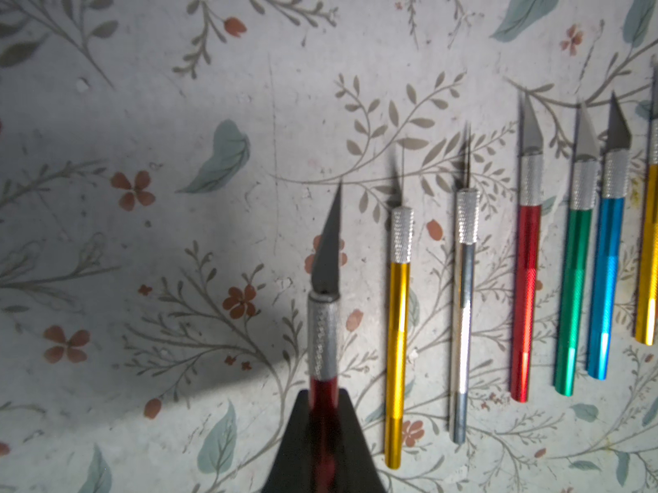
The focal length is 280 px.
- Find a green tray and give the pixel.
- can't see any green tray
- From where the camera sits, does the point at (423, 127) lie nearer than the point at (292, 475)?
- no
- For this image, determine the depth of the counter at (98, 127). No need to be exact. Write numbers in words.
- eight centimetres
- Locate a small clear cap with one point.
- not in view
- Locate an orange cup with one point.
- no orange cup in view
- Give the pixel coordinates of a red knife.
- (322, 336)
